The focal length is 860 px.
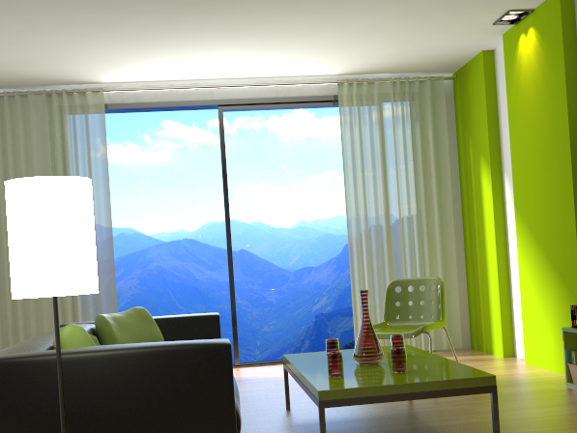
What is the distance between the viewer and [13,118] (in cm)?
772

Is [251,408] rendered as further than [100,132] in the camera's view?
No

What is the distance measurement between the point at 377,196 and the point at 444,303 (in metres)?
2.22

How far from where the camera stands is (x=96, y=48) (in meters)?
6.60

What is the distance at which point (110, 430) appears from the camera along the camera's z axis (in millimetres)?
3186

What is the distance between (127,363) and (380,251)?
4955 mm

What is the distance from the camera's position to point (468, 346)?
8086mm

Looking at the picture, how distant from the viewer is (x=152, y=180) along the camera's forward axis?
14.0 metres

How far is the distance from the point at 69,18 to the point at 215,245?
846cm

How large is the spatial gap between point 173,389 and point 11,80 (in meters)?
5.00

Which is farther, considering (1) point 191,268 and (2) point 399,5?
(1) point 191,268

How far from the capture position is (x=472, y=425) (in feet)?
14.5

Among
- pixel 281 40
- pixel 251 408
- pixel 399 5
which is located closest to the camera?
pixel 251 408

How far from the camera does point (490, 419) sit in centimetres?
453

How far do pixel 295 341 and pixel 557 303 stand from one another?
8.38m

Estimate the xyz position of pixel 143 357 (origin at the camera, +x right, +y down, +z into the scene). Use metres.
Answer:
(-0.54, 0.53, 3.22)

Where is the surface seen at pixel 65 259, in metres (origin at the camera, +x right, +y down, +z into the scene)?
(-0.73, 0.14, 2.85)

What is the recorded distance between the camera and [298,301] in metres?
14.1

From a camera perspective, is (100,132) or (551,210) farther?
(100,132)

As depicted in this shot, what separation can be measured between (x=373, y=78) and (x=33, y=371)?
5476mm

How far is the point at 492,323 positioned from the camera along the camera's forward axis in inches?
293

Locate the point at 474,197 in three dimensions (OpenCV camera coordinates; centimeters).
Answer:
(169, -17, 777)

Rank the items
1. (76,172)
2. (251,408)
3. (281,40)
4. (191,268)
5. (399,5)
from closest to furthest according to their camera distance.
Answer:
1. (251,408)
2. (399,5)
3. (281,40)
4. (76,172)
5. (191,268)
